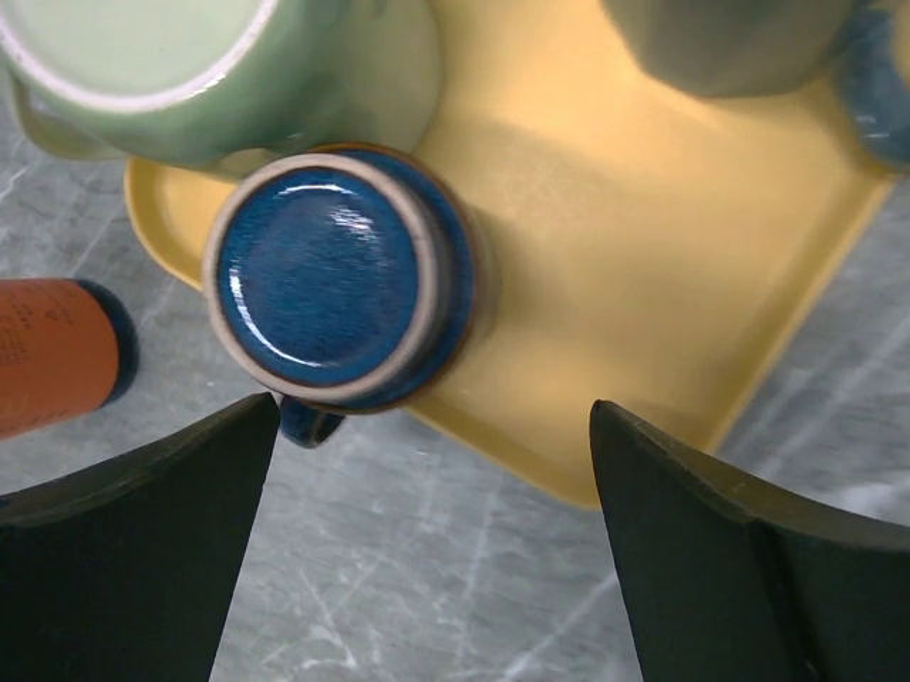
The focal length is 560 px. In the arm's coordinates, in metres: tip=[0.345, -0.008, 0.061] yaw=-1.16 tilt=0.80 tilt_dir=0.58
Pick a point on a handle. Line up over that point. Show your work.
Handle: pixel (59, 142)
Going straight down, the gripper lands at: (460, 382)
Offset right in the image ≈ -0.126 m
Offset up in the image ≈ 0.079 m
Image right, in the arm's axes = (cos(yaw), sin(yaw)) = (cos(-1.16), sin(-1.16)) = (0.399, -0.917)
Image up, in the arm's axes = (-sin(yaw), cos(yaw)) = (0.917, 0.399)
Move = offset right × image right + offset up × image up = -0.126 × (0.399, -0.917) + 0.079 × (0.917, 0.399) = (0.022, 0.147) m
Target = tip + move = (0.345, -0.008) + (0.022, 0.147) = (0.367, 0.139) m
Length of the move = √(0.022² + 0.147²) = 0.149 m
Lined up before the move (within 0.02 m)? 0.149 ≥ 0.02, so no
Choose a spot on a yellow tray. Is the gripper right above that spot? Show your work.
Yellow tray: pixel (671, 228)
Going straight down, the gripper lands at: (460, 382)
Offset right in the image ≈ 0.066 m
Offset up in the image ≈ 0.052 m
Image right, in the arm's axes = (cos(yaw), sin(yaw)) = (cos(-1.16), sin(-1.16)) = (0.399, -0.917)
Image up, in the arm's axes = (-sin(yaw), cos(yaw)) = (0.917, 0.399)
Move = offset right × image right + offset up × image up = 0.066 × (0.399, -0.917) + 0.052 × (0.917, 0.399) = (0.074, -0.040) m
Target = tip + move = (0.345, -0.008) + (0.074, -0.040) = (0.419, -0.048) m
Length of the move = √(0.074² + (-0.040)²) = 0.084 m
Lined up (within 0.02 m)? 0.084 ≥ 0.02, so no
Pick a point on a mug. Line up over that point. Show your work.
Mug: pixel (349, 287)
Going straight down, the gripper lands at: (460, 382)
Offset right in the image ≈ -0.008 m
Offset up in the image ≈ 0.033 m
Image right, in the arm's axes = (cos(yaw), sin(yaw)) = (cos(-1.16), sin(-1.16)) = (0.399, -0.917)
Image up, in the arm's axes = (-sin(yaw), cos(yaw)) = (0.917, 0.399)
Move = offset right × image right + offset up × image up = -0.008 × (0.399, -0.917) + 0.033 × (0.917, 0.399) = (0.027, 0.021) m
Target = tip + move = (0.345, -0.008) + (0.027, 0.021) = (0.372, 0.013) m
Length of the move = √(0.027² + 0.021²) = 0.034 m
Lined up before the move (within 0.02 m)? 0.034 ≥ 0.02, so no
